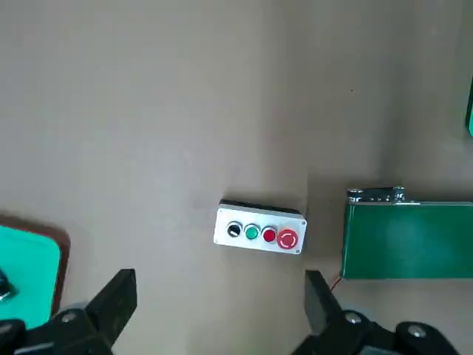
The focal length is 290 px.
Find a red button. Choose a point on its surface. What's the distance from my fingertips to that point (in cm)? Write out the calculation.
Where the fingertips would meet: pixel (222, 274), depth ≈ 15.6 cm
Red button: pixel (288, 238), depth ≈ 52.3 cm
Ahead = object depth − fingertip depth = 52.3 − 15.6 = 36.7 cm
Right of the fingertips ≈ 10.1 cm
Down from the fingertips ≈ 5.3 cm
Straight-line distance = √(ahead² + right² + down²) = √(36.7² + 10.1² + 5.3²) = 38.4 cm
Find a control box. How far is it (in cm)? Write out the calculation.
Position in the image: (250, 225)
Edge pixels: (215, 221), (304, 233)
Size in pixels = √((304 − 215)² + (233 − 221)²) = 90 px
True size ≈ 16.9 cm
Depth = focal length × true size / size in pixels = 290 × 16.9 / 90 = 54.5 cm
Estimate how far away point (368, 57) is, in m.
0.550
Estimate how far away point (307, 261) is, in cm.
62.6
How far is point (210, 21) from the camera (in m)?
0.534
